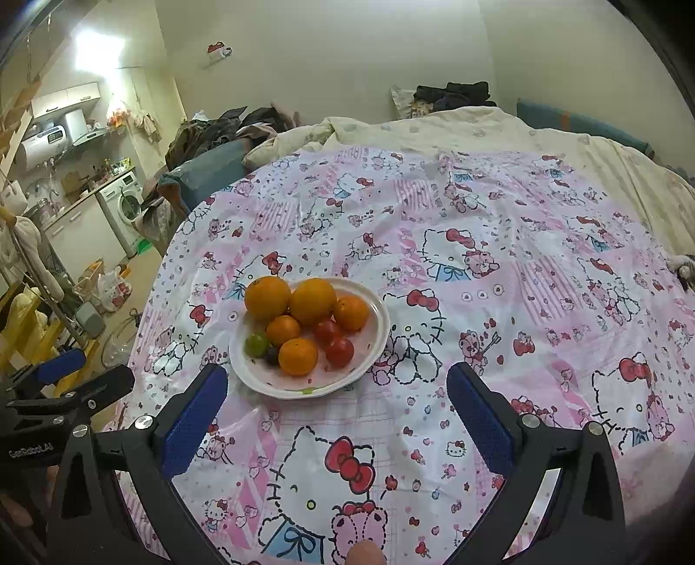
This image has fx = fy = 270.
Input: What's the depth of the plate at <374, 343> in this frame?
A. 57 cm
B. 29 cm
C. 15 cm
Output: B. 29 cm
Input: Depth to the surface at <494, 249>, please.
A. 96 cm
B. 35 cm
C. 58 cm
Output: B. 35 cm
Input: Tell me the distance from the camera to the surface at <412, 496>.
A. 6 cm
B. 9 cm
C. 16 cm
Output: C. 16 cm
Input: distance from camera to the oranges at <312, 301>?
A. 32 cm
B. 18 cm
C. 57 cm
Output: A. 32 cm
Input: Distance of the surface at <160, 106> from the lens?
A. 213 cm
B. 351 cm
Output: A. 213 cm
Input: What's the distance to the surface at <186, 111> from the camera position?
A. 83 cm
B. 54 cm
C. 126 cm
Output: C. 126 cm
